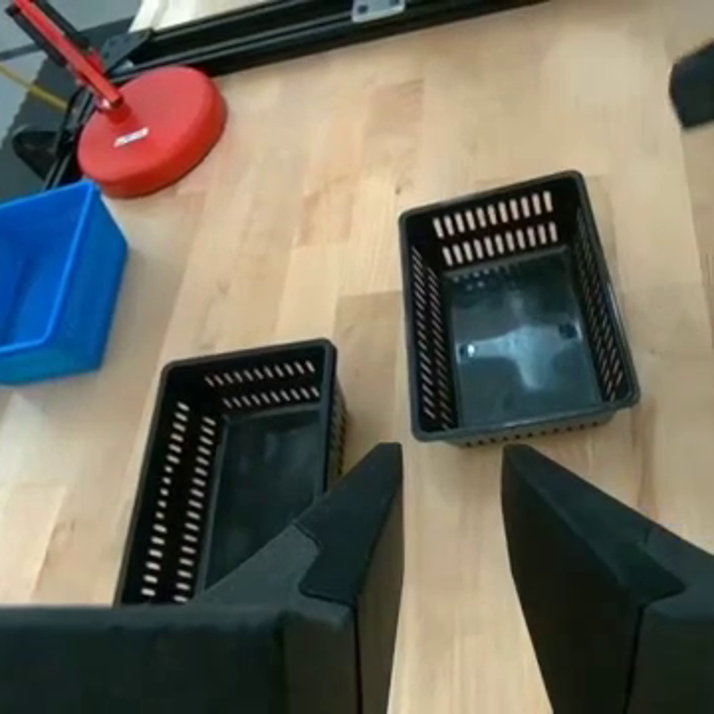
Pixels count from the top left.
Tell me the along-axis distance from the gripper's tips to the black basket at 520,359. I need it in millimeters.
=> 266 millimeters
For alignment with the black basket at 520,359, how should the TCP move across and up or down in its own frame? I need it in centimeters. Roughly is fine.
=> right 6 centimeters, down 7 centimeters
